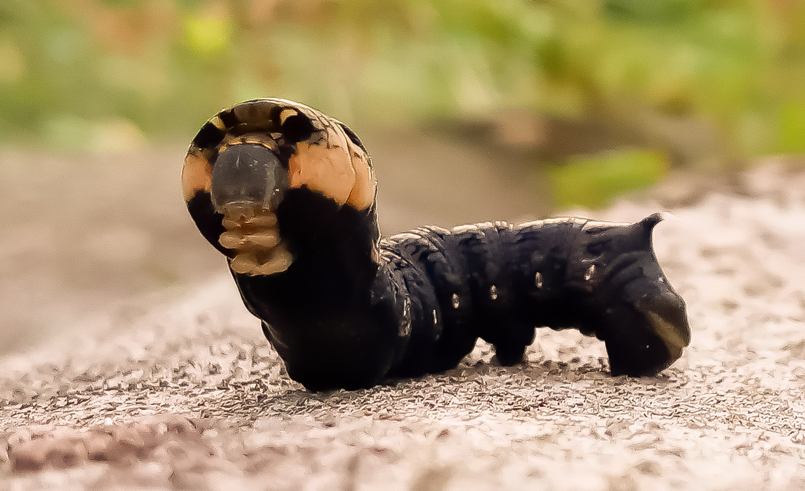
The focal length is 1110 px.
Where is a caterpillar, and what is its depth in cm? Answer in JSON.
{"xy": [411, 275], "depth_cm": 10.7}
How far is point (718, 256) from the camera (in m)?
0.159
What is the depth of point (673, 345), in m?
0.109
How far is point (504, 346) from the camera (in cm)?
11.4
